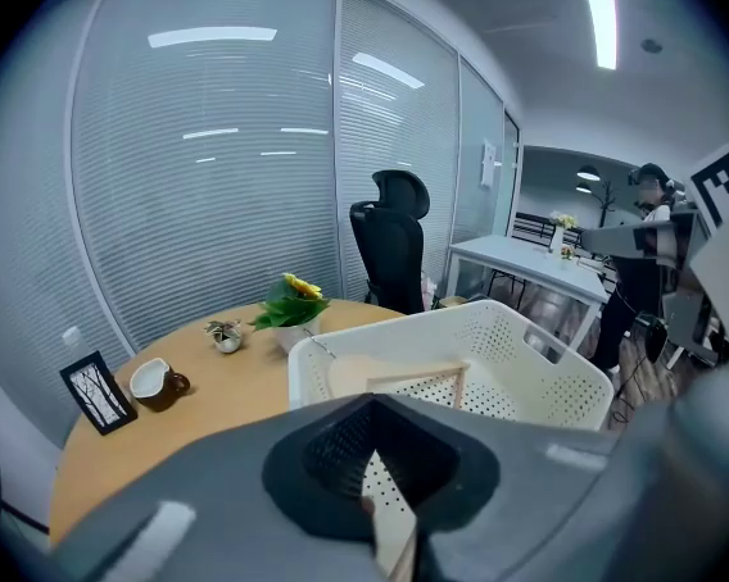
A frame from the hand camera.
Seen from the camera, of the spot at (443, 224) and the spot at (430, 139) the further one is the spot at (443, 224).
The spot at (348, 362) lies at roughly 26.0 cm from the camera.
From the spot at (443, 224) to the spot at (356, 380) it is 147.0 cm.
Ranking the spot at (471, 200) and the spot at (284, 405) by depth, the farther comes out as the spot at (471, 200).
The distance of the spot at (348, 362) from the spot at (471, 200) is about 189.2 cm.
